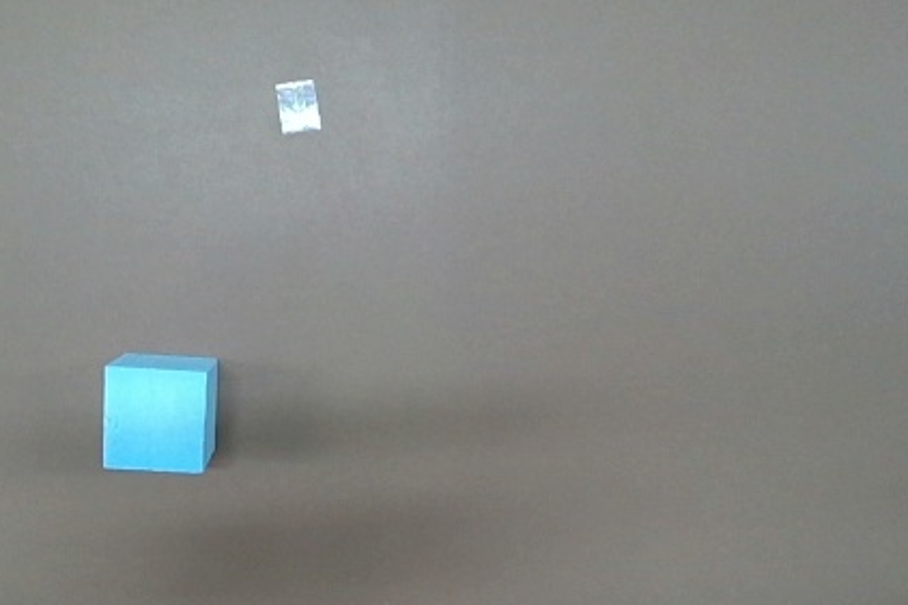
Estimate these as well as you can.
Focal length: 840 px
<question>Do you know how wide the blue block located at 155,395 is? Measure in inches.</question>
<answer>2.5</answer>
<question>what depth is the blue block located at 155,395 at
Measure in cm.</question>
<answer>47.8</answer>
